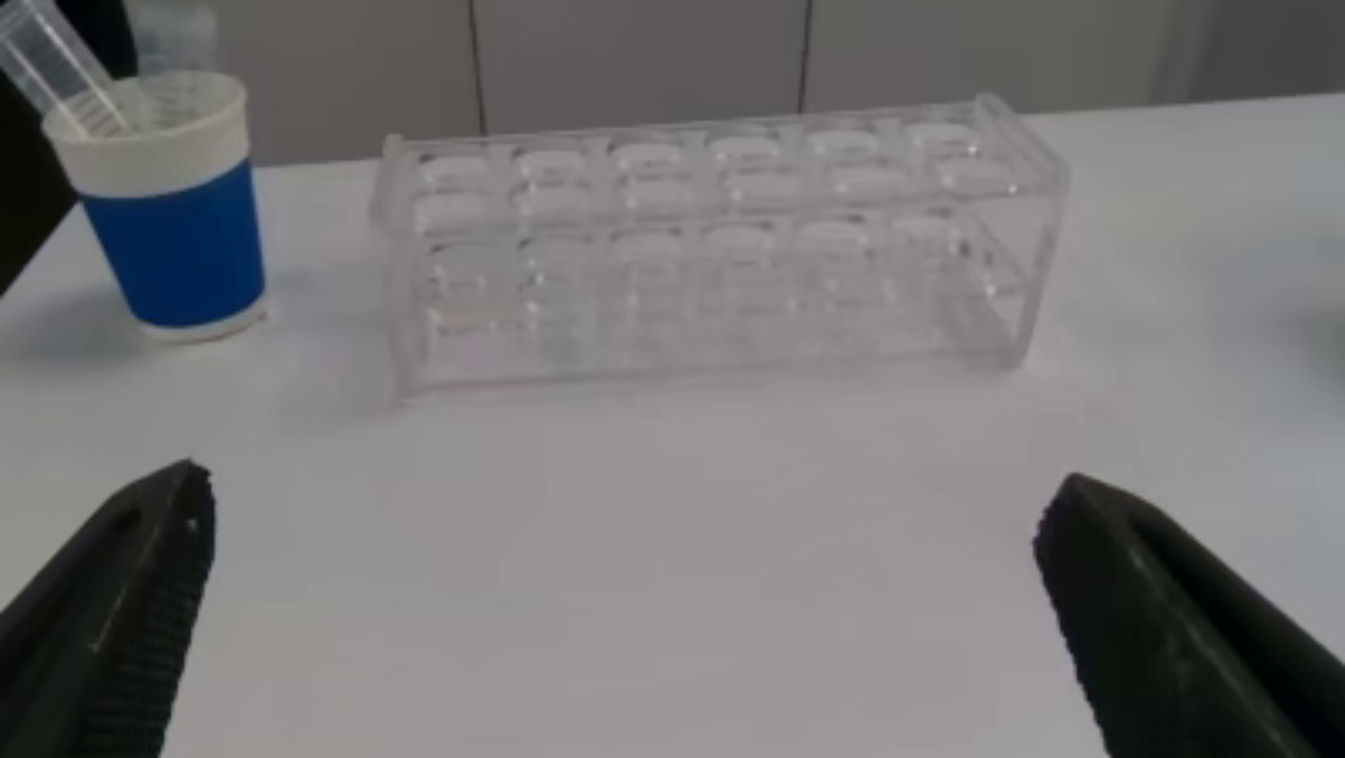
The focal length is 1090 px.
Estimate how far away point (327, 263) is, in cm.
51.1
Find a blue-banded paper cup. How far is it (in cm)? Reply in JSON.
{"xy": [159, 179], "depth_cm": 40.7}
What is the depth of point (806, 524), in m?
0.344
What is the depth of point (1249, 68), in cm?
120.1
